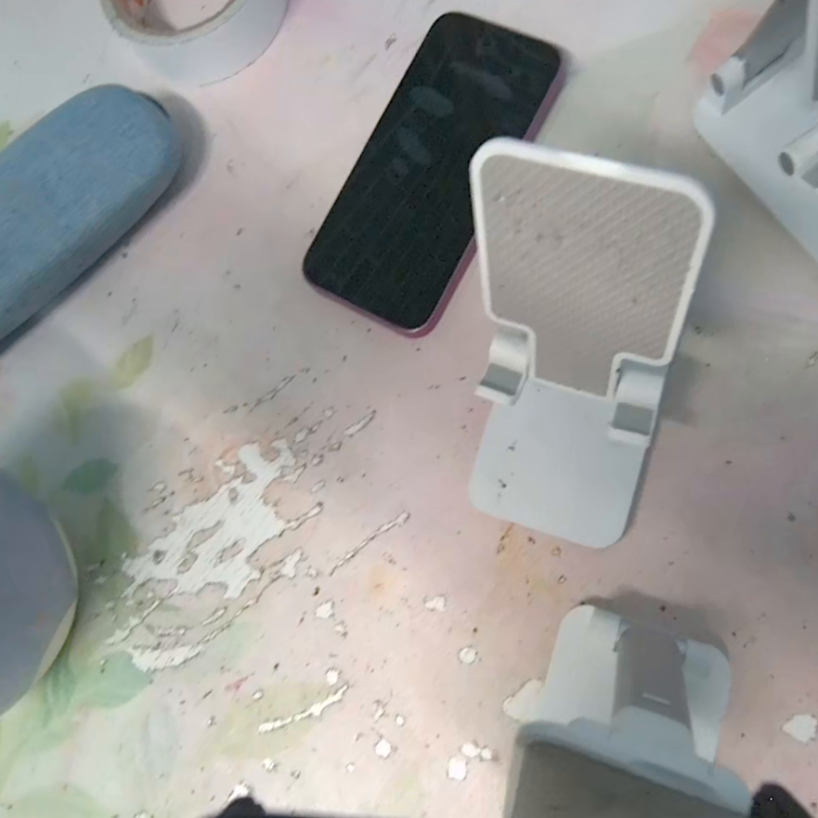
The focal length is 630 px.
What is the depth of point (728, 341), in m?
0.270
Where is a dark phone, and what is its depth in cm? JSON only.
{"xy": [393, 240], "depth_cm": 29.2}
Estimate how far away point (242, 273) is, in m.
0.307
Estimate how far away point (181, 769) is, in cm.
26.3
